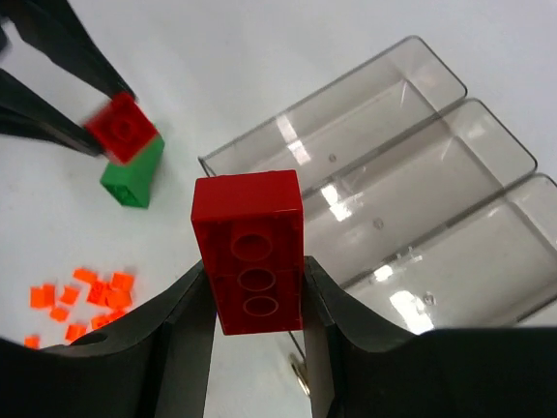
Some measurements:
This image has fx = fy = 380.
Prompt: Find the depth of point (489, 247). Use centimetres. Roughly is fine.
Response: The camera is 33 cm from point (489, 247).

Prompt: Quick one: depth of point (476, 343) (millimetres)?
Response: That's 33 mm.

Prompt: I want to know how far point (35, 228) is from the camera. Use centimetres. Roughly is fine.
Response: Approximately 42 cm.

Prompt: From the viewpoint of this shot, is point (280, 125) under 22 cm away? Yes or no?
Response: no

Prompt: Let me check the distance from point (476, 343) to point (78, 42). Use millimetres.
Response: Roughly 236 mm.

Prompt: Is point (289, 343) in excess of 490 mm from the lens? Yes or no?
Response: no

